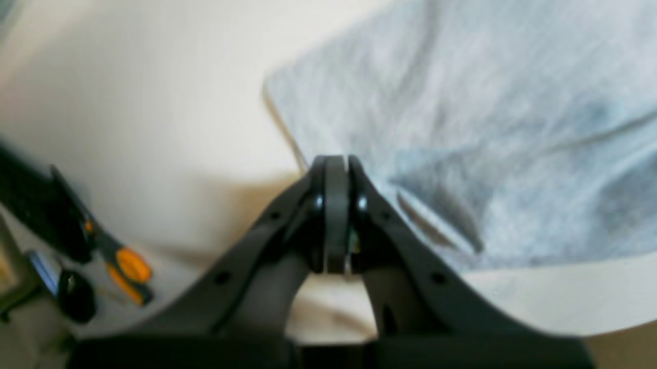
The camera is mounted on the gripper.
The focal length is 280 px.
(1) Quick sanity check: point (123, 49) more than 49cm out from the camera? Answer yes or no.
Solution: No
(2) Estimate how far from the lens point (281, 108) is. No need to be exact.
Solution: Around 18cm.
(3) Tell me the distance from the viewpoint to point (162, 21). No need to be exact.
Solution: Somewhere near 20cm.
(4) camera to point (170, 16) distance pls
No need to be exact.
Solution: I'd estimate 20cm.
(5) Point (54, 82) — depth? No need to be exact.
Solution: Depth: 30cm.
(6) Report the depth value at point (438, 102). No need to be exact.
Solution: It's about 14cm away.
